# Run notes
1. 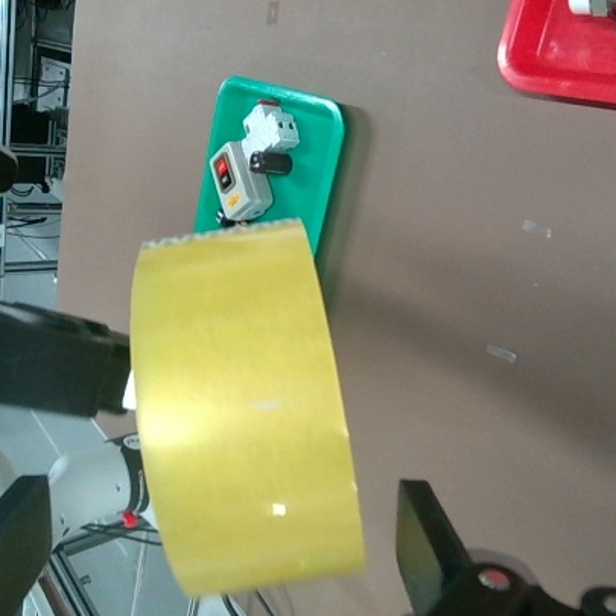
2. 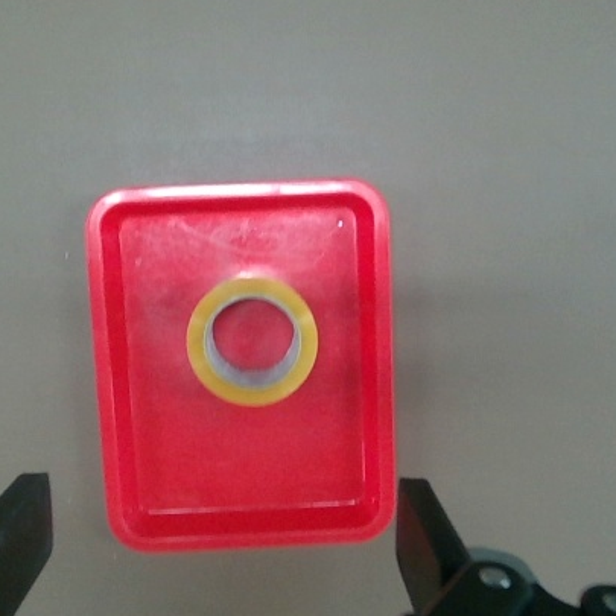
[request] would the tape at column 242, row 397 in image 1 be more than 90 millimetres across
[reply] no
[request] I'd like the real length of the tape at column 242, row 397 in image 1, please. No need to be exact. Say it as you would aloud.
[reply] one hundred two millimetres
